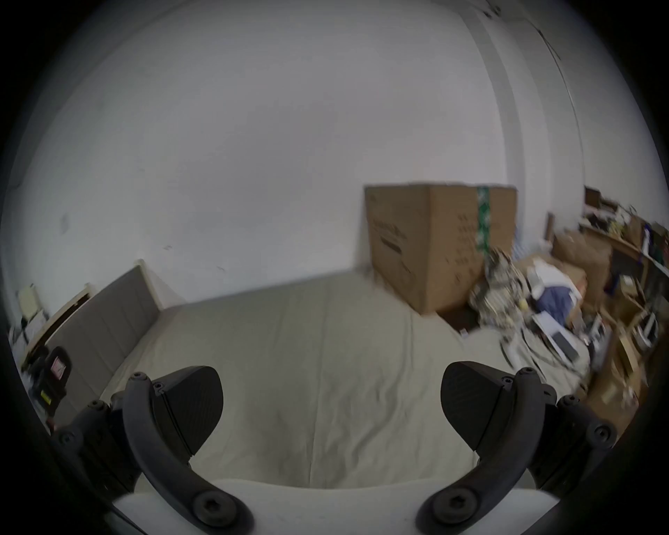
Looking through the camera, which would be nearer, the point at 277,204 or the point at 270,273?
the point at 277,204

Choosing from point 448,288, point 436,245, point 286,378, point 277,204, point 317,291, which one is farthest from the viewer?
point 277,204

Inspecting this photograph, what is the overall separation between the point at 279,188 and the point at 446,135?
3.797 feet

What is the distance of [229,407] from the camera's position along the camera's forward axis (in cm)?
41.8

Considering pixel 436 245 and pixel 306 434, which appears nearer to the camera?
pixel 306 434

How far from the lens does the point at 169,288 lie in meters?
1.04

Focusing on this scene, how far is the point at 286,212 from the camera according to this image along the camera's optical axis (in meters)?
1.04

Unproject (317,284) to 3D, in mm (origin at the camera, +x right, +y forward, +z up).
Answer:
(-87, 1002, -82)

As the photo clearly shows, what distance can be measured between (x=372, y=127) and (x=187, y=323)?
145.9 cm

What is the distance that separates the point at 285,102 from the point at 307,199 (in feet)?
1.88

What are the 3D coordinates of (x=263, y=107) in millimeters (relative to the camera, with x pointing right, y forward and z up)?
(-377, 781, 852)

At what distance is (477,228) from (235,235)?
3.867ft

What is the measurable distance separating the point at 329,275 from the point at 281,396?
27.73 inches

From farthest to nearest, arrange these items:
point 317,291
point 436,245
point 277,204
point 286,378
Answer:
point 277,204 > point 317,291 > point 436,245 > point 286,378

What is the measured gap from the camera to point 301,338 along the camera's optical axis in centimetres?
66.0

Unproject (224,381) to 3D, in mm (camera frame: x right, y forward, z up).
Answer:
(-349, 501, -362)

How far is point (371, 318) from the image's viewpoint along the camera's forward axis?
705mm

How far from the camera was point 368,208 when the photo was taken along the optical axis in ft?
3.61

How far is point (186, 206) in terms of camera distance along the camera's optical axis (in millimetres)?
893

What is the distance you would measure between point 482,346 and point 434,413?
0.28 metres

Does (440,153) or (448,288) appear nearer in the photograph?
(448,288)

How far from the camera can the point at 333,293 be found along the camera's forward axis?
89.9 cm

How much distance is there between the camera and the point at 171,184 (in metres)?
0.82
